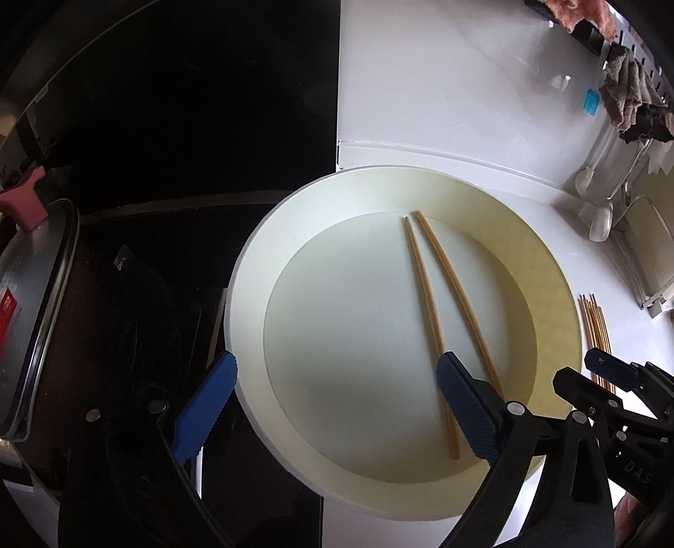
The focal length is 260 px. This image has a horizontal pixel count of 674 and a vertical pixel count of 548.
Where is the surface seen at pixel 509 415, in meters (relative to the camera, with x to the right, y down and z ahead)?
(0.055, 0.043, 0.061)

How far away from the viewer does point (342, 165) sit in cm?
35.4

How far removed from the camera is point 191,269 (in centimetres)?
25.5

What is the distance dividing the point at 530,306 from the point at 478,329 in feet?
0.270

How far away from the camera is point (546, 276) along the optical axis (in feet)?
0.633

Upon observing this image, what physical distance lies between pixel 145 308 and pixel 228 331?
10.5cm

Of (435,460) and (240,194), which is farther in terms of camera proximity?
(240,194)

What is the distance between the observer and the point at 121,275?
0.601 feet

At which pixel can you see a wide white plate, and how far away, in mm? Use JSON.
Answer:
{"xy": [249, 295], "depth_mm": 176}

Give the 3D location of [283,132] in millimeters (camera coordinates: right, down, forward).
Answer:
(-57, -159, 240)

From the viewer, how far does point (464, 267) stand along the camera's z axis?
240 millimetres

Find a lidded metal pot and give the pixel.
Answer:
(38,316)

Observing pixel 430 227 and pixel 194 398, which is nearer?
pixel 194 398

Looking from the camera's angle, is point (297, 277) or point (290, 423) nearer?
point (290, 423)

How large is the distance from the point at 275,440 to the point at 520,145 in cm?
47.8

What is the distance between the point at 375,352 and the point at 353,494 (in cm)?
10.9

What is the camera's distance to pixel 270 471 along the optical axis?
16.1 centimetres

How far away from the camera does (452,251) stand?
0.249m

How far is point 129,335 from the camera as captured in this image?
0.141m
